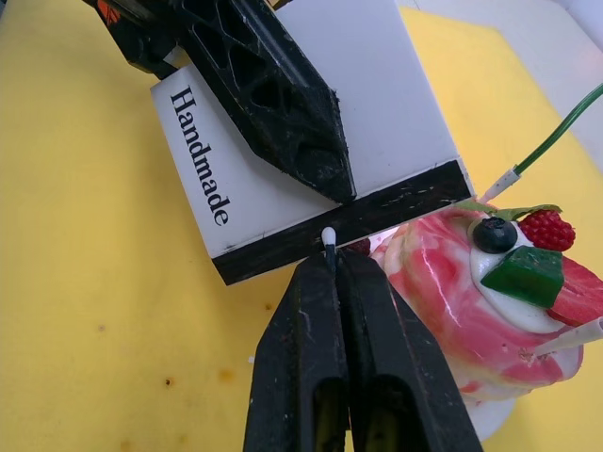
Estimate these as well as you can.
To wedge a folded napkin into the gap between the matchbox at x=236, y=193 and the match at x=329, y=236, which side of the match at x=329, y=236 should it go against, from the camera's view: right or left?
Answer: left
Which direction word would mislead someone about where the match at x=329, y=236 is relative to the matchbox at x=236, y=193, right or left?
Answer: left
